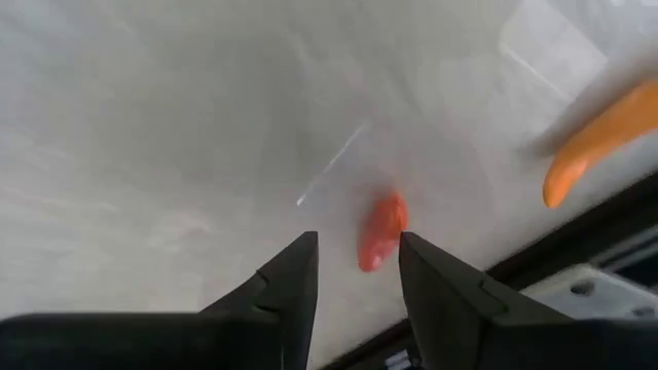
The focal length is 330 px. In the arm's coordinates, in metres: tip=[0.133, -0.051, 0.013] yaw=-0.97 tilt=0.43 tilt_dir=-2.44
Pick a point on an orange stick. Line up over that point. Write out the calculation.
Orange stick: pixel (607, 139)
Where the gripper would land: (355, 202)
Error right in the picture: about 0.073 m
Error up in the picture: about 0.032 m
Picture right, in the arm's axes = (cos(yaw), sin(yaw)) = (cos(-0.97), sin(-0.97)) = (0.565, -0.825)
Picture up, in the arm's axes = (-sin(yaw), cos(yaw)) = (0.825, 0.565)
Move = error right * picture right + error up * picture up = 0.073 * (0.565, -0.825) + 0.032 * (0.825, 0.565) = (0.068, -0.042) m
Goal = tip + move = (0.133, -0.051) + (0.068, -0.042) = (0.201, -0.093) m
Length of the move = sqrt(0.068^2 + (-0.042)^2) = 0.080 m
Lined up before the move (within 0.02 m)? 0.080 >= 0.02, so no
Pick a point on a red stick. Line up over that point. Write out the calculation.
Red stick: pixel (382, 231)
Where the gripper would land: (355, 202)
Error right in the picture: about 0.012 m
Error up in the picture: about -0.013 m
Picture right, in the arm's axes = (cos(yaw), sin(yaw)) = (cos(-0.97), sin(-0.97)) = (0.565, -0.825)
Picture up, in the arm's axes = (-sin(yaw), cos(yaw)) = (0.825, 0.565)
Move = error right * picture right + error up * picture up = 0.012 * (0.565, -0.825) + (-0.013) * (0.825, 0.565) = (-0.004, -0.017) m
Goal = tip + move = (0.133, -0.051) + (-0.004, -0.017) = (0.129, -0.068) m
Length of the move = sqrt((-0.004)^2 + (-0.017)^2) = 0.017 m
Lined up before the move (within 0.02 m)? 0.017 < 0.02, so yes
